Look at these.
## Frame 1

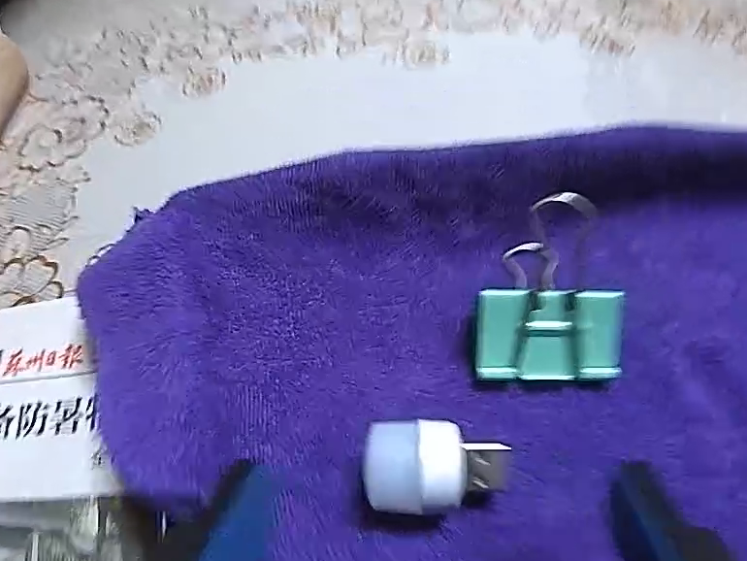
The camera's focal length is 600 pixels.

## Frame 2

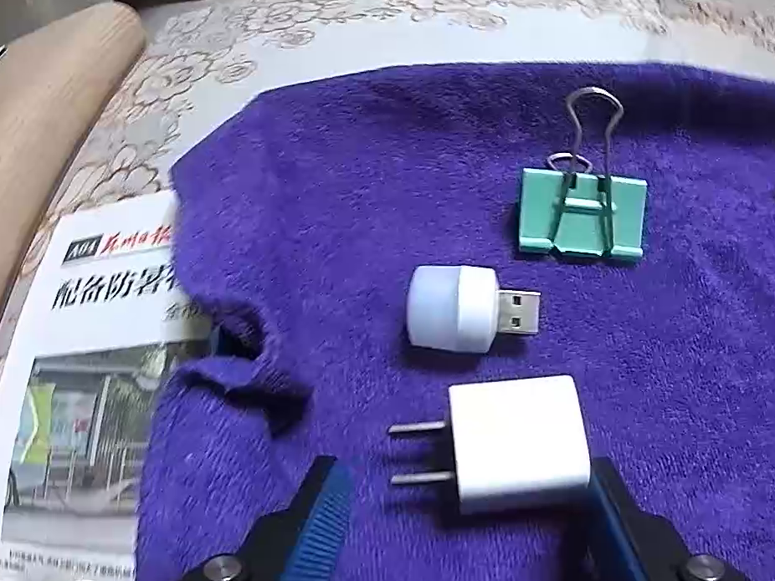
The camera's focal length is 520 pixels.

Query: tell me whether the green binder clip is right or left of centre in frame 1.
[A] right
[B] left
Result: [A]
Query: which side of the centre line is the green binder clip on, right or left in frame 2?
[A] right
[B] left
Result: [A]
